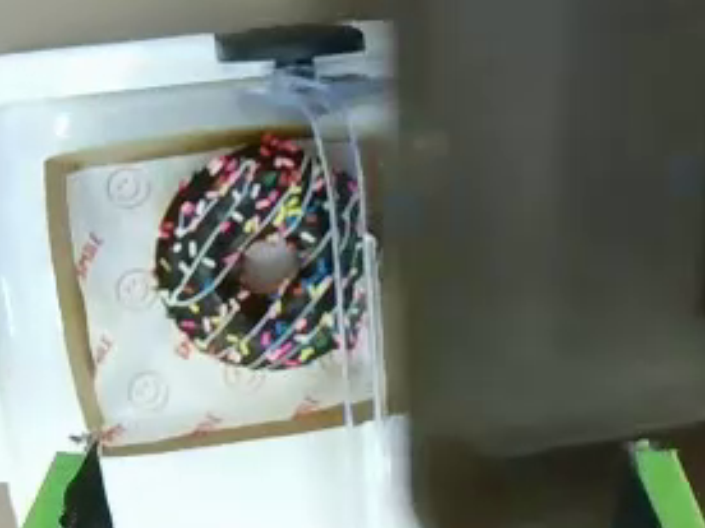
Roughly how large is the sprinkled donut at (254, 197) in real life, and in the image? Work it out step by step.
Real span ≈ 9.1 cm
Opposite edges: (259, 144), (259, 368)
Span in the image = 368 - 144 = 224 px
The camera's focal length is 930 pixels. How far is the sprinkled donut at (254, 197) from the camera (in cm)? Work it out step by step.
Depth = focal length · real span / span in the image = 930 · 9.1 / 224 = 37.8 cm
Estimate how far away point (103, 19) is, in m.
0.37
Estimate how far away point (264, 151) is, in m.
0.36
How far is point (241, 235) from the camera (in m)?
0.36
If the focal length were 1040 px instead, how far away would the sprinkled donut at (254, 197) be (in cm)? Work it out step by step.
Depth = focal length · real span / span in the image = 1040 · 9.1 / 224 = 42.2 cm
